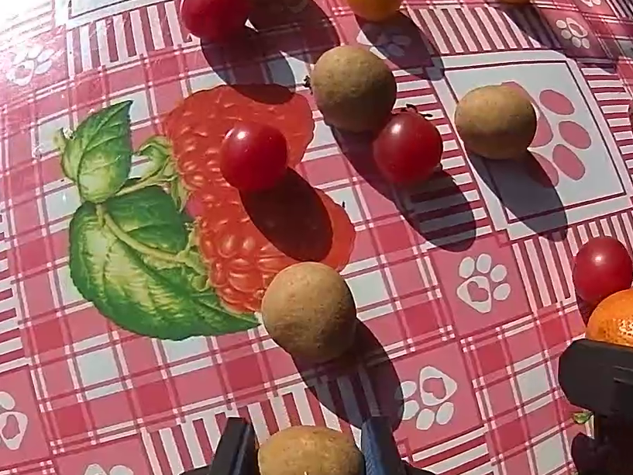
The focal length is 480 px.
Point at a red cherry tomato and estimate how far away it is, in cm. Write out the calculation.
Pixel: (254, 150)
Edges: (253, 123), (253, 191)
Span in the image = 191 - 123 = 68 px
True span ≈ 1.8 cm
Distance from the camera = focal length · true span / span in the image = 480 · 1.8 / 68 = 12.7 cm
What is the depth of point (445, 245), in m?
0.136
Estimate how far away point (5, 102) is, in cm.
12.4
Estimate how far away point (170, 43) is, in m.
0.134
